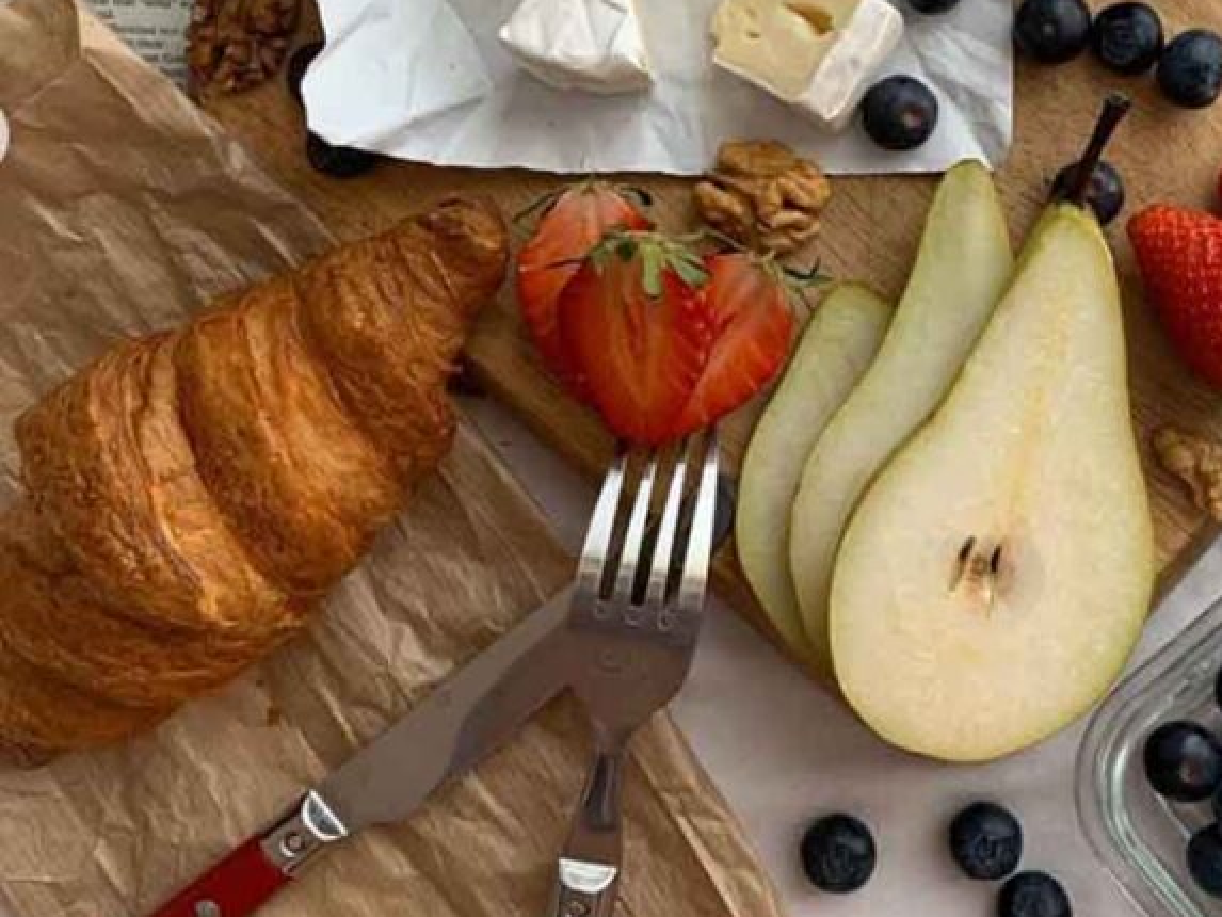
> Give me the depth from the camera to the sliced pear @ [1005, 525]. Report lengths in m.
0.720
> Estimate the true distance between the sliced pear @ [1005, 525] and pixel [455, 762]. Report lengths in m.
0.135
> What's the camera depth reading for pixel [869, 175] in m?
0.749
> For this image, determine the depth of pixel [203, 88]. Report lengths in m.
0.749
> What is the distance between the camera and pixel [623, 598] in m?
0.729
